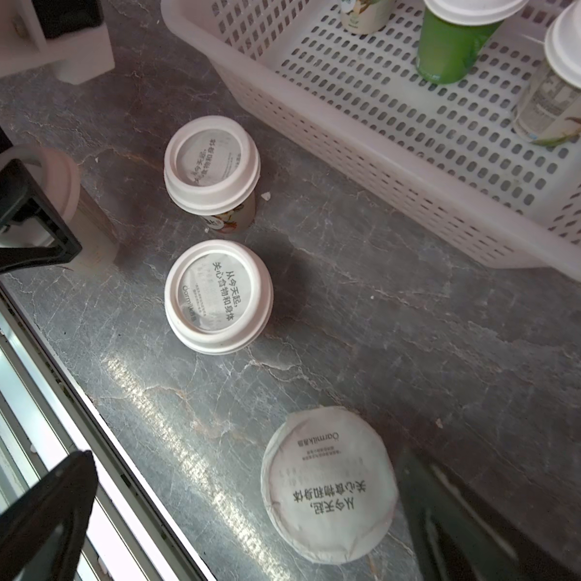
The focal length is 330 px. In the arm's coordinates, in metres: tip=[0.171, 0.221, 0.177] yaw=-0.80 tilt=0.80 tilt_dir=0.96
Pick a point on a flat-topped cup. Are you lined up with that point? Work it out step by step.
Flat-topped cup: pixel (329, 485)
Going straight down, the gripper lands at: (276, 437)
Offset right in the picture ≈ 0.028 m
Offset up in the picture ≈ -0.023 m
Picture right, in the arm's axes = (cos(yaw), sin(yaw)) = (cos(-0.80), sin(-0.80)) = (0.697, -0.717)
Picture up, in the arm's axes = (-sin(yaw), cos(yaw)) = (0.717, 0.697)
Move = offset right × picture right + offset up × picture up = 0.028 × (0.697, -0.717) + (-0.023) × (0.717, 0.697) = (0.003, -0.036) m
Goal = tip + move = (0.171, 0.221) + (0.003, -0.036) = (0.174, 0.185) m
Distance to move = √(0.003² + (-0.036)²) = 0.036 m
Lined up (within 0.02 m)? 0.036 ≥ 0.02, so no
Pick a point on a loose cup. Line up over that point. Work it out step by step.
Loose cup: pixel (210, 166)
Going straight down, the gripper lands at: (276, 437)
Offset right in the picture ≈ -0.045 m
Offset up in the picture ≈ 0.175 m
Picture right, in the arm's axes = (cos(yaw), sin(yaw)) = (cos(-0.80), sin(-0.80)) = (0.697, -0.717)
Picture up, in the arm's axes = (-sin(yaw), cos(yaw)) = (0.717, 0.697)
Move = offset right × picture right + offset up × picture up = -0.045 × (0.697, -0.717) + 0.175 × (0.717, 0.697) = (0.094, 0.154) m
Goal = tip + move = (0.171, 0.221) + (0.094, 0.154) = (0.265, 0.375) m
Distance to move = √(0.094² + 0.154²) = 0.180 m
Already lined up (within 0.02 m)? 0.180 ≥ 0.02, so no
